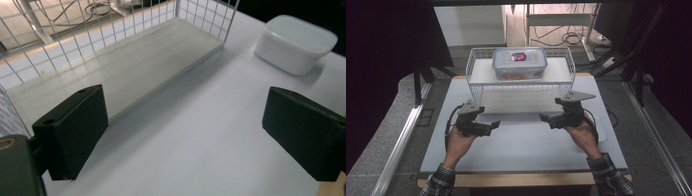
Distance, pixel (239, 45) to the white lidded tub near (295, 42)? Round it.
Approximately 12 cm
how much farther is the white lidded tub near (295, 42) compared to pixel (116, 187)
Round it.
Approximately 12 cm
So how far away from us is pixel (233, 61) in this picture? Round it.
Approximately 38 cm
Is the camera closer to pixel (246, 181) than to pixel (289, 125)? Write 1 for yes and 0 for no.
0
